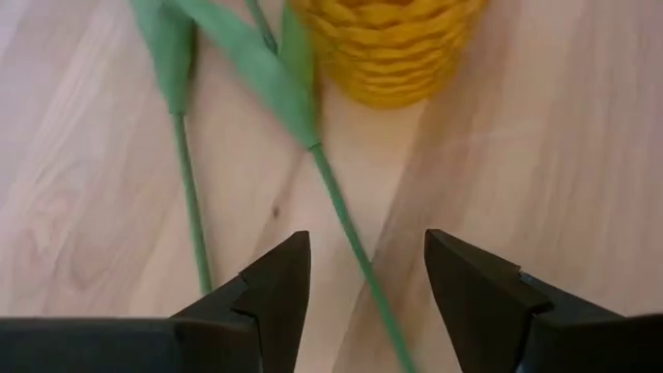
Query: In a NumPy image array indexed as img[row, col] with row 0 at the top, is the row index of the thin green plastic stem at (316, 150) smaller than that of the yellow vase at (387, 41)?
Result: no
Query: Taking image rows numbered from the top, is the row of the thin green plastic stem at (316, 150) minus the row of the yellow vase at (387, 41) positive or negative?
Result: positive
